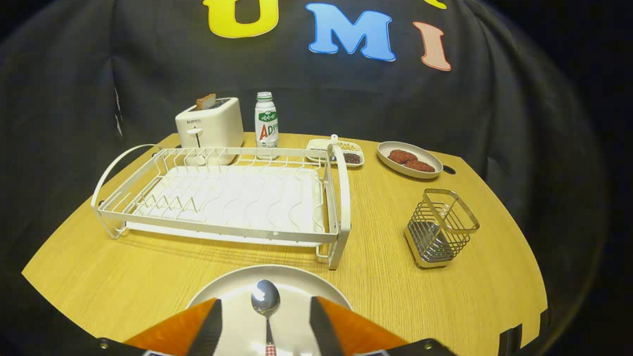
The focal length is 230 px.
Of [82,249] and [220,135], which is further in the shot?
[220,135]

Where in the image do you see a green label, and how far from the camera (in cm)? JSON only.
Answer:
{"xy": [266, 118], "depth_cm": 52.3}

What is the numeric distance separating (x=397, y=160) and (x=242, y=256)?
522 mm

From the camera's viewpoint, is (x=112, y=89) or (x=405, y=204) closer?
(x=405, y=204)

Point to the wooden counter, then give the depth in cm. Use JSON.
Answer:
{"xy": [131, 281], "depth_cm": 22.1}

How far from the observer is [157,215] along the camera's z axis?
1.133 feet

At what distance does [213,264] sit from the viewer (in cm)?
28.3

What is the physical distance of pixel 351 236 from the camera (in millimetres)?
371

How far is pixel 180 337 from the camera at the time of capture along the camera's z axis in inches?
2.59

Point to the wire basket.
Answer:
(439, 228)

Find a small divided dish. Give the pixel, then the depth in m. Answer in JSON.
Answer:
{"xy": [353, 159], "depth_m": 0.633}

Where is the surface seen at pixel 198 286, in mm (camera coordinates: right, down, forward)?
(-152, 163, 241)

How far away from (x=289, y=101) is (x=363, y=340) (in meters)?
0.92

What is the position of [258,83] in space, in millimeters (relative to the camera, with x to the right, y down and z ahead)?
(-205, -440, 832)

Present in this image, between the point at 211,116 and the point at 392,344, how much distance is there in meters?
0.52

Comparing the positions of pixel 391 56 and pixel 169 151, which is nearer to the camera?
pixel 169 151

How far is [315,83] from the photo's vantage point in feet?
2.78

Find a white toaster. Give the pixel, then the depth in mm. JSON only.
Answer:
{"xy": [209, 123], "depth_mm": 456}

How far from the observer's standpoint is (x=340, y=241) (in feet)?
0.87

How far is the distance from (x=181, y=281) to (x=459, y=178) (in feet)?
2.56

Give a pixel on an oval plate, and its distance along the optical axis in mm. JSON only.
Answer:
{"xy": [409, 159], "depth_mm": 656}

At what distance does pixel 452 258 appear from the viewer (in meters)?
0.30

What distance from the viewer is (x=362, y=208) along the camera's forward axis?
45.3 centimetres
